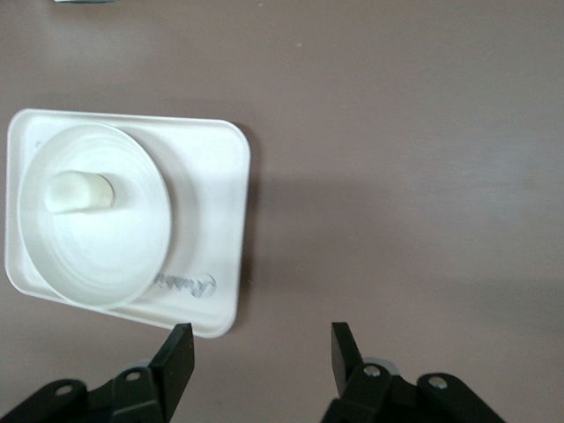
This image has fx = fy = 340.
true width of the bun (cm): 4.0
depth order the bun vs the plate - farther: plate
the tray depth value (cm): 35.0
